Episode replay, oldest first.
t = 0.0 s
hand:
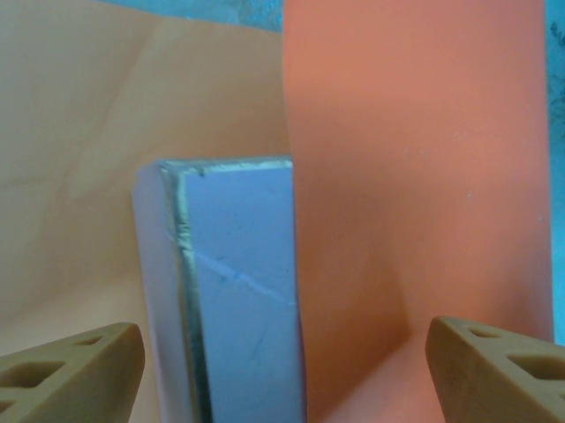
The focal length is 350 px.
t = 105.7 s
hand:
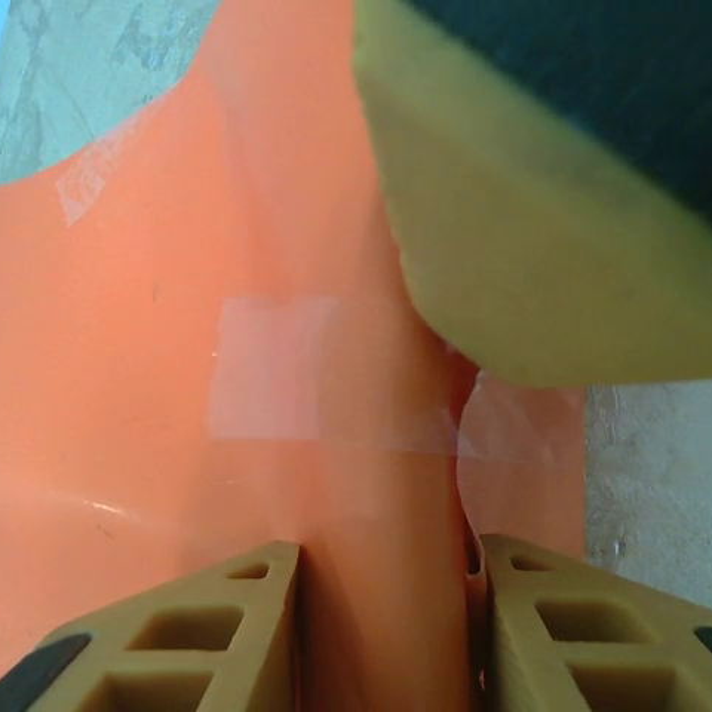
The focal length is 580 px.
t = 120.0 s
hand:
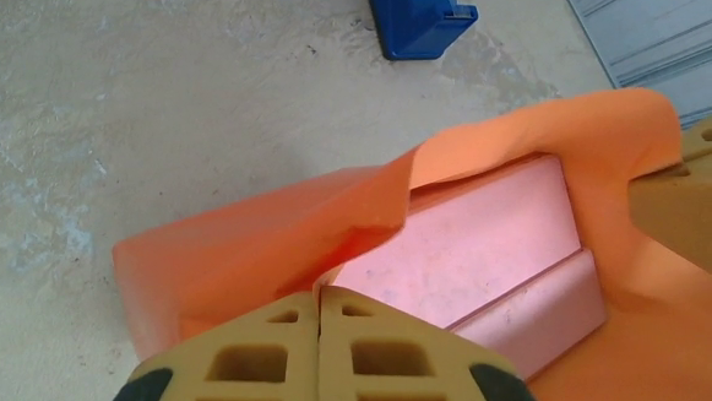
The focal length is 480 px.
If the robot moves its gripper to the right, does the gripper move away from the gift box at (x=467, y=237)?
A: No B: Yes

A: No

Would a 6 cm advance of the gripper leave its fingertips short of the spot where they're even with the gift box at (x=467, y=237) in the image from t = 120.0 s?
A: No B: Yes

A: No

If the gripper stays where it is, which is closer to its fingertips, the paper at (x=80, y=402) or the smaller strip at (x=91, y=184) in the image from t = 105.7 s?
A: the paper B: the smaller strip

A: the paper

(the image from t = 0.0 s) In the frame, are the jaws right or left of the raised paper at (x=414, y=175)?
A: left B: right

A: left

